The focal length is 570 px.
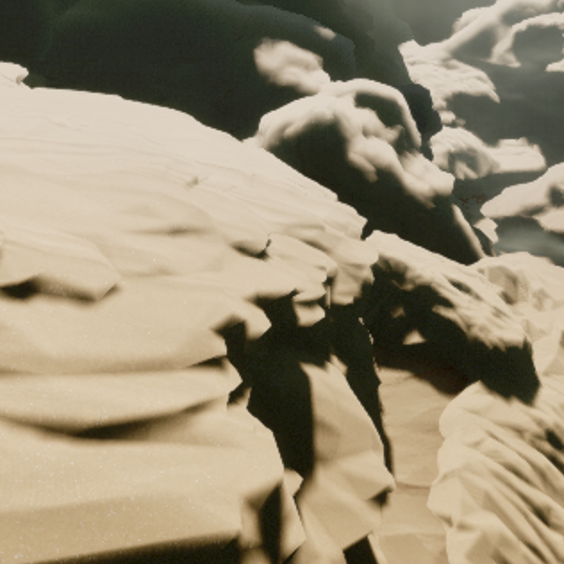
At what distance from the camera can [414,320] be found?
51.4ft

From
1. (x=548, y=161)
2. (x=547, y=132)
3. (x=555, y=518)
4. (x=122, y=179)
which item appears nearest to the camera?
(x=122, y=179)

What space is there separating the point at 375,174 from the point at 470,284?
700 cm

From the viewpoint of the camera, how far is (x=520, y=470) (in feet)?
40.9

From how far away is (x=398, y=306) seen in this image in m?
15.8

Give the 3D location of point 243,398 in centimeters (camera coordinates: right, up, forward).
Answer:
(-45, -154, 756)

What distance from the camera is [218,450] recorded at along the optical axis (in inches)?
247

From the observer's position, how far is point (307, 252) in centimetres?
1239

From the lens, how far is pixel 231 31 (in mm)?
31825

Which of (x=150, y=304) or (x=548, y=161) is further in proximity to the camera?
(x=548, y=161)

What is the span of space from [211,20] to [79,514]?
3217cm

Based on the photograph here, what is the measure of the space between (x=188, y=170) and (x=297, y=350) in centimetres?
407

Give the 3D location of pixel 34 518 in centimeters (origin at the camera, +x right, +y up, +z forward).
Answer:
(-206, -202, 514)

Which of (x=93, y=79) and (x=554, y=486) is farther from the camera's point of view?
(x=93, y=79)

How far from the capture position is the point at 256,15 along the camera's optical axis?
3199 cm

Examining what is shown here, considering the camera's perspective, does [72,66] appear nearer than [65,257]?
No

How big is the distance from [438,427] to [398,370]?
2.04 metres

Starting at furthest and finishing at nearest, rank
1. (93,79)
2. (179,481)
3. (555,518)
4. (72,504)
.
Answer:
(93,79)
(555,518)
(179,481)
(72,504)

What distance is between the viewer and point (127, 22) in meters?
31.0

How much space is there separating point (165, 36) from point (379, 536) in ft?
93.9

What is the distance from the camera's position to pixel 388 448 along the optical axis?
12576 millimetres

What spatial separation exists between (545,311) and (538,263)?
374cm

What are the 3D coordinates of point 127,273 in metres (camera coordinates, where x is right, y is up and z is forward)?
(-2.00, 0.09, 8.03)
